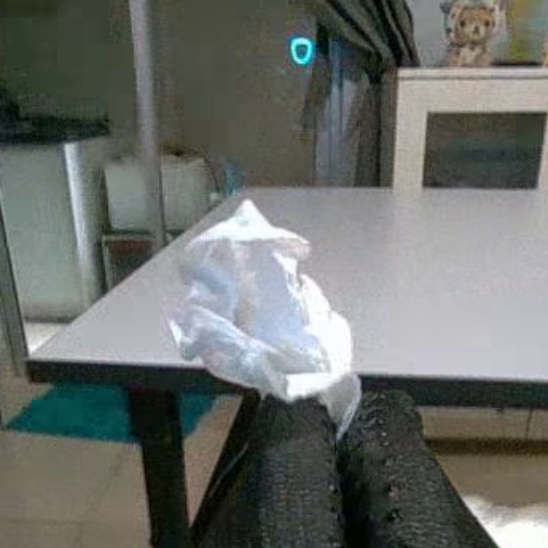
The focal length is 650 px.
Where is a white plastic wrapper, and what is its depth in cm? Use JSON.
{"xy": [257, 319], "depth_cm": 8.8}
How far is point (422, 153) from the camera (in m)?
1.26
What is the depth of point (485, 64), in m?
1.42
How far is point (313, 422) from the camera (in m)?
0.08
